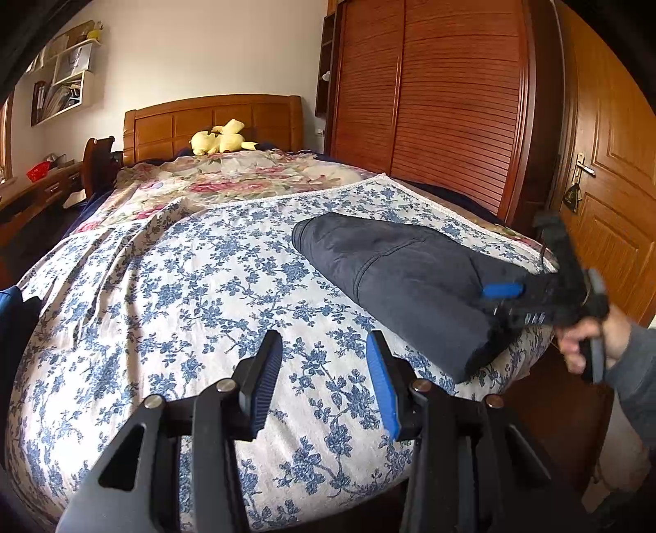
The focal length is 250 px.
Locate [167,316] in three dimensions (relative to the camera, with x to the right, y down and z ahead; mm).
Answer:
(-233, 64, 317)

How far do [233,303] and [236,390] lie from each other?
12.14 inches

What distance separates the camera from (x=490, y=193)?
776 millimetres

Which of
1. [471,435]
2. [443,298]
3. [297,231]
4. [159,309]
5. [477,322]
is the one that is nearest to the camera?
[471,435]

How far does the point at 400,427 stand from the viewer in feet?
0.213

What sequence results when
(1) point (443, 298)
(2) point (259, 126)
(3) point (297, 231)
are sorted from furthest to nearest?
(2) point (259, 126), (3) point (297, 231), (1) point (443, 298)

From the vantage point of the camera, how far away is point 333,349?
285 mm

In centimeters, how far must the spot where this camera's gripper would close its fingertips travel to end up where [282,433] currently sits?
13.1

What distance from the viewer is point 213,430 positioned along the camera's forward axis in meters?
0.056

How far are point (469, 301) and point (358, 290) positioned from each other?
0.146 metres

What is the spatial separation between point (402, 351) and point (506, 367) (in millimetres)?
163

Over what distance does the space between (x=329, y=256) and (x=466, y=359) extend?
0.249 meters

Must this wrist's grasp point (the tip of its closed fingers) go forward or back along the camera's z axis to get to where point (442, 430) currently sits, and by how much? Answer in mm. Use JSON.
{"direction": "back", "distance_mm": 74}

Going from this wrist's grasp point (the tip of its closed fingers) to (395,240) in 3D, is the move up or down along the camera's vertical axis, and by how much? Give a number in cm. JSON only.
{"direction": "up", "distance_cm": 8.6}

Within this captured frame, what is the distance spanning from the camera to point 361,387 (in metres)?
0.238

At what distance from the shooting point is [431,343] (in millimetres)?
248

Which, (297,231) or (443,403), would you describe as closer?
(443,403)

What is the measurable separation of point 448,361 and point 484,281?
0.418 ft

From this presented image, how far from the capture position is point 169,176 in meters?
1.145

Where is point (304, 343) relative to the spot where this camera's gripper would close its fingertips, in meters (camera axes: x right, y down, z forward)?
(-0.025, 0.050, 0.164)

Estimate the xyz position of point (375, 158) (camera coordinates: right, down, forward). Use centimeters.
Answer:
(28.6, -66.1, 133.0)

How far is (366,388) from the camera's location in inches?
9.35

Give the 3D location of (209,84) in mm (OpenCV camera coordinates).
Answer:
(-901, -1465, 1395)

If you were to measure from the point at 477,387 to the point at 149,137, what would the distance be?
2.147 m

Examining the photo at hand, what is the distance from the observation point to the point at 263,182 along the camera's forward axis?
1031 millimetres

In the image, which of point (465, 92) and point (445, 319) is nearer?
point (445, 319)

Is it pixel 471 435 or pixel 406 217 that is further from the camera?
pixel 406 217
